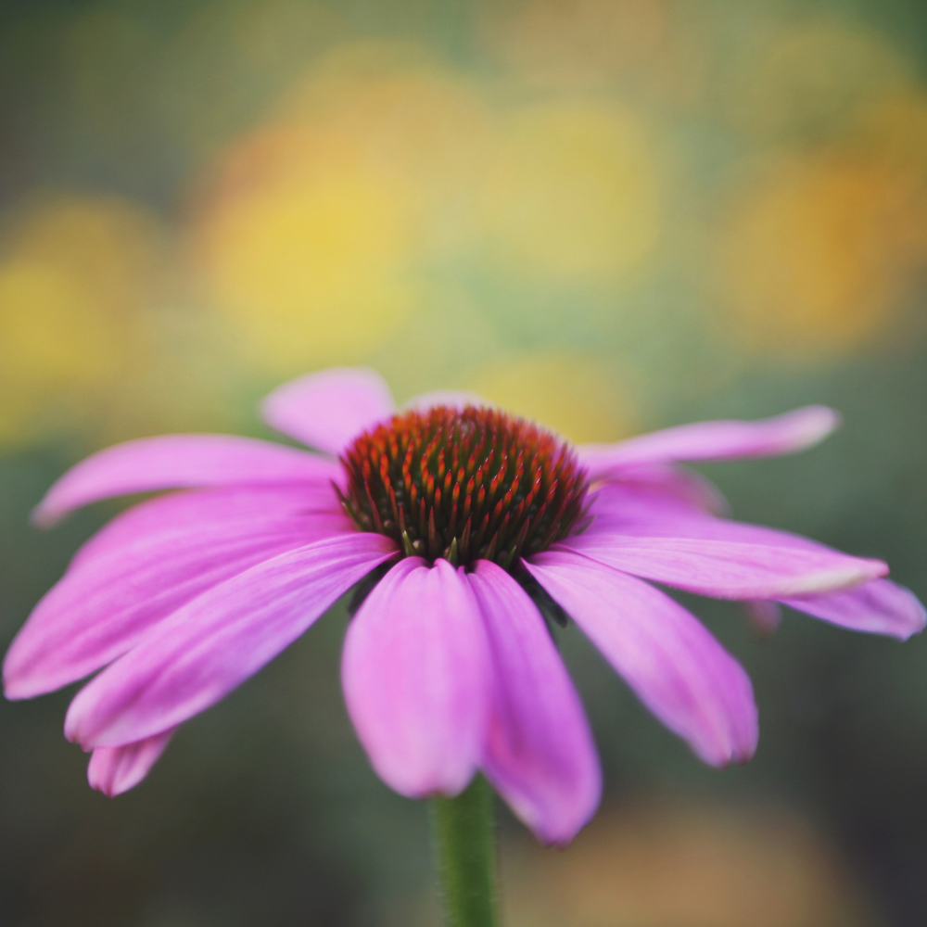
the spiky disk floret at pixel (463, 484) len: 3 cm
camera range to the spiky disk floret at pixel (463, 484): 16 cm
